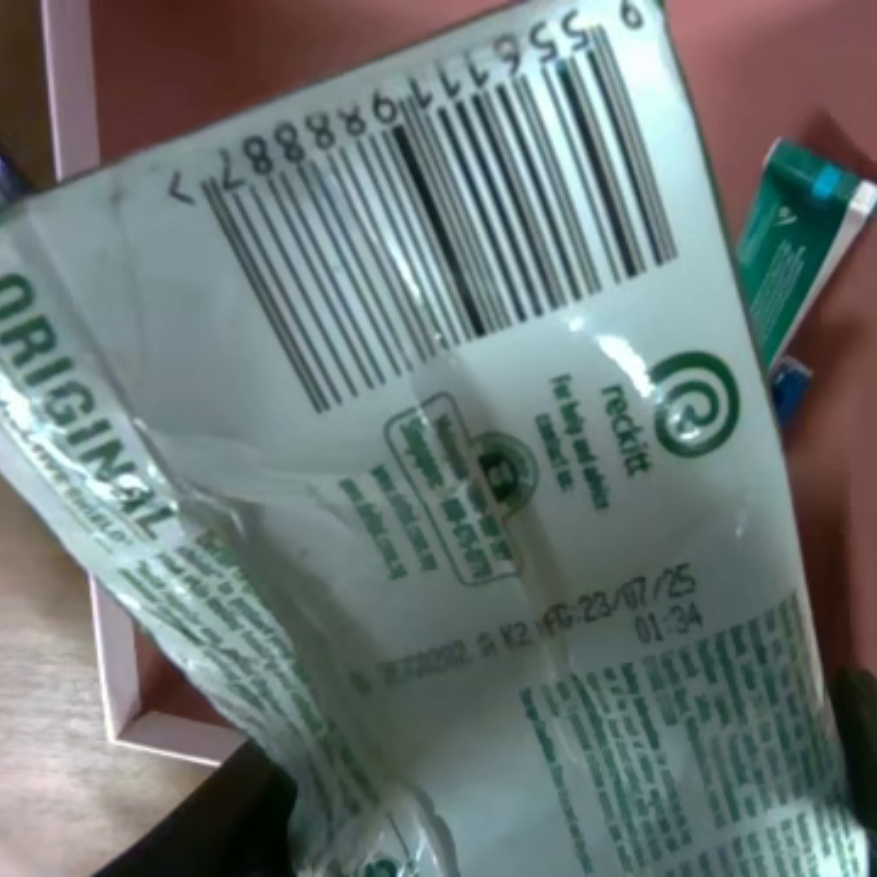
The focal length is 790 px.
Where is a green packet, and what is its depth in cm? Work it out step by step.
Pixel: (812, 210)
Endpoints: (745, 228), (825, 279)
Size in pixels = √((825 − 745)² + (279 − 228)²) = 95 px
Real size ≈ 2.7 cm
Depth = focal length × real size ÷ size in pixels = 790 × 2.7 ÷ 95 = 22.5 cm
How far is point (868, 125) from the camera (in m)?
0.22
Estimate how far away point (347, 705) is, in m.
0.07
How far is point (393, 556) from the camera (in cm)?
6.3
